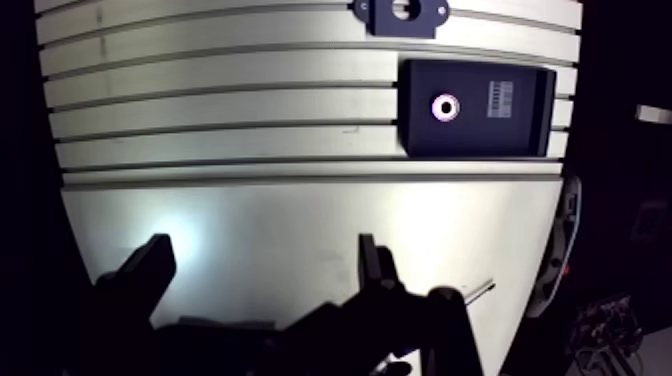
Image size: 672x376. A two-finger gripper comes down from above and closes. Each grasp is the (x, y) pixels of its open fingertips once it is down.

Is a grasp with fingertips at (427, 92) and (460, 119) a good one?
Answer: Yes

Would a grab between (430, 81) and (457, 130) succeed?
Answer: Yes

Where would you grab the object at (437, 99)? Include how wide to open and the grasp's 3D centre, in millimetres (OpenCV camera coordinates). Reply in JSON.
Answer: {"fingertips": [[432, 125], [455, 88]], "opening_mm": 58, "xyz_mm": [144, -119, 473]}

